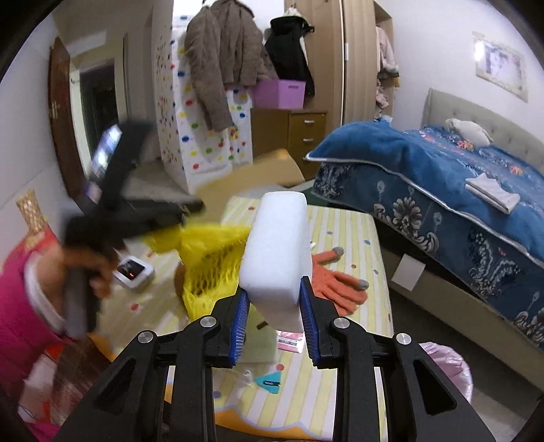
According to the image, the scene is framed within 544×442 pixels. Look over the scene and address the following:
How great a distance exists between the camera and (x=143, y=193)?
5.354ft

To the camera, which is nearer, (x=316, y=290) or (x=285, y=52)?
(x=316, y=290)

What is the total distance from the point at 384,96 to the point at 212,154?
1947 millimetres

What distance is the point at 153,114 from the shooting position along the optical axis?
7.303 ft

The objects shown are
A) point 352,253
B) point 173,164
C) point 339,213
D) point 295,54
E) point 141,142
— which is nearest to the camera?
point 141,142

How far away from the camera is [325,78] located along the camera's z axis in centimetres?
125.1

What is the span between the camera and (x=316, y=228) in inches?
17.17

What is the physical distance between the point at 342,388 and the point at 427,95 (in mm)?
2693

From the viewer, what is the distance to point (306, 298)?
0.314ft

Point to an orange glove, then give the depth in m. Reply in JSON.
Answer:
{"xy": [334, 282], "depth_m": 0.300}

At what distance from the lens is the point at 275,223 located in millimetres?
128

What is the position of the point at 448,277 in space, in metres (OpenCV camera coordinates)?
(0.505, 0.135, 0.442)

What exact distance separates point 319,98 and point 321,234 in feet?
4.77

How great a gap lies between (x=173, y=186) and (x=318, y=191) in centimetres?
146.8

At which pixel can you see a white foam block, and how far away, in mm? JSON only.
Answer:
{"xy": [277, 252], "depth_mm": 104}

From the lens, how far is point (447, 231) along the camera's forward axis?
38.9 cm

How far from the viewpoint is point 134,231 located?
0.14 m

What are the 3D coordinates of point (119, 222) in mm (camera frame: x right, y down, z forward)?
(-117, -7, 126)

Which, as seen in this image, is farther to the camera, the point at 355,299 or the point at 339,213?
the point at 339,213
